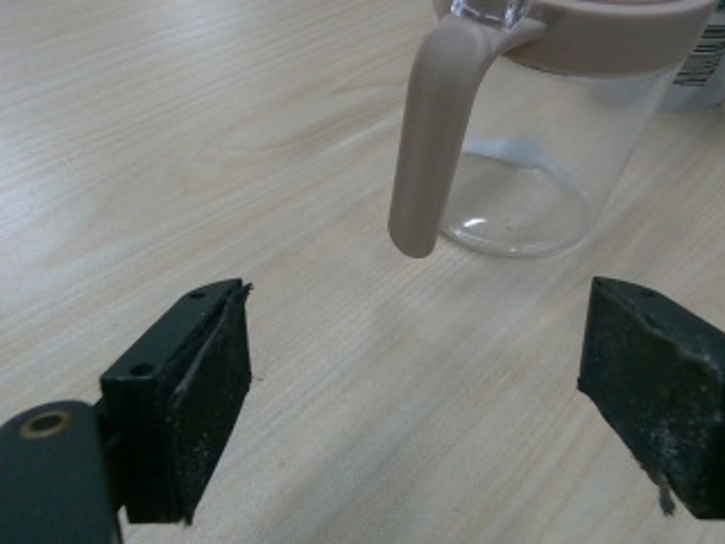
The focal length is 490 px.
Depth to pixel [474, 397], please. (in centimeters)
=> 15.0
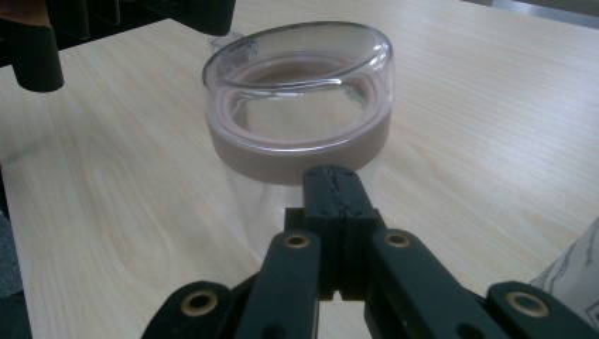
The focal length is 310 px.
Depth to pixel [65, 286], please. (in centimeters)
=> 17.7
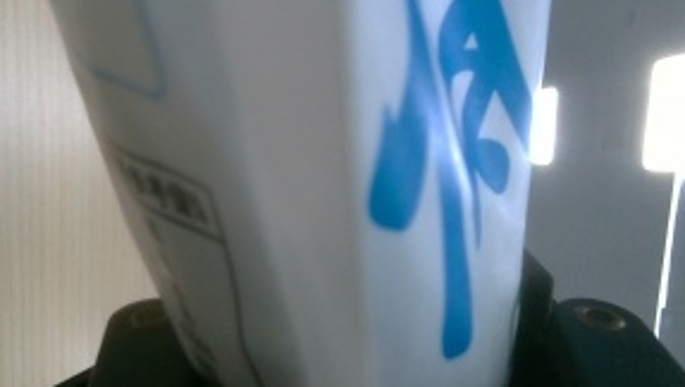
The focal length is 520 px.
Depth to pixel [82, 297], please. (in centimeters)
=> 28.9
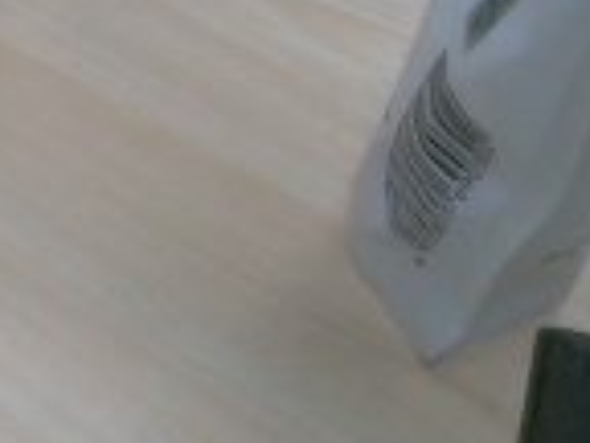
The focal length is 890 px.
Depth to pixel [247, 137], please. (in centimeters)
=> 22.0
